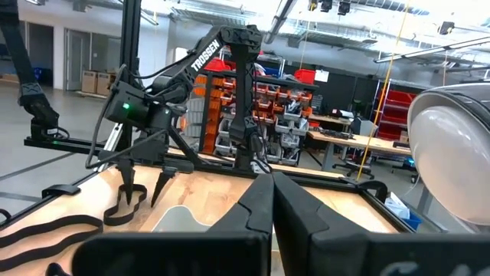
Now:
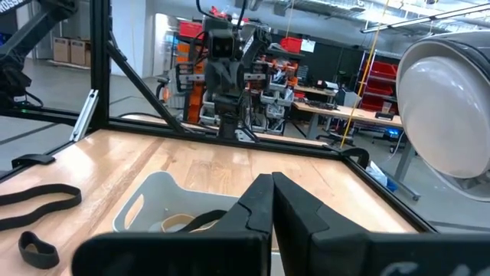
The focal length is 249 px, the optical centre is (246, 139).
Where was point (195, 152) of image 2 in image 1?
[211, 183]
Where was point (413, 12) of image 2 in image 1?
[426, 43]
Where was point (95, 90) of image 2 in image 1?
[119, 124]
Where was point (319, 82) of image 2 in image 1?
[334, 111]
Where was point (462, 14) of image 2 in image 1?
[477, 44]
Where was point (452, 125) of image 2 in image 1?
[463, 172]
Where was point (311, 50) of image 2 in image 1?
[325, 80]
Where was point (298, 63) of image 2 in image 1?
[312, 93]
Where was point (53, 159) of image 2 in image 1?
[79, 190]
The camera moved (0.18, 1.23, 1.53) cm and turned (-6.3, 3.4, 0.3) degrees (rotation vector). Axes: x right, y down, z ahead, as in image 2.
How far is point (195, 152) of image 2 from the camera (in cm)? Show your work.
Same point in image 1: (211, 183)
Lens distortion: small
With the camera's turn undone = (211, 183) rotated by (6.3, -3.4, -0.3) degrees = (197, 156)
Shift in y = 156 − 152 = 4 px, too small to triangulate
Estimated depth ≈ 63.6 cm
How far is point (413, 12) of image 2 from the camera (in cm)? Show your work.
Same point in image 1: (426, 43)
Lens distortion: small
With the camera's turn undone = (426, 43) rotated by (6.3, -3.4, -0.3) degrees = (412, 14)
Shift in y = 14 − 12 = 2 px, too small to triangulate
Estimated depth ≈ 421.6 cm
